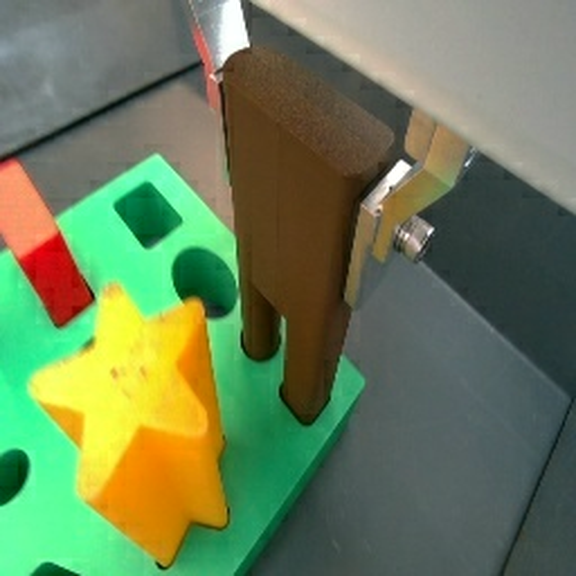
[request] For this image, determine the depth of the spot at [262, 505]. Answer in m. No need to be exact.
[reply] 0.18
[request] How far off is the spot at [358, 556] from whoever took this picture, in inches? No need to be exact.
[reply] 9
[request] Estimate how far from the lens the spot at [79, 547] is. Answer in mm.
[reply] 170
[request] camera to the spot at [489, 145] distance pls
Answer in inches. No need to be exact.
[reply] 3
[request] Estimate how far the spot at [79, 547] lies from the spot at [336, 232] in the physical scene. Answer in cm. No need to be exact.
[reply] 17
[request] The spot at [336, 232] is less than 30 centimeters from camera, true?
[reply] Yes.
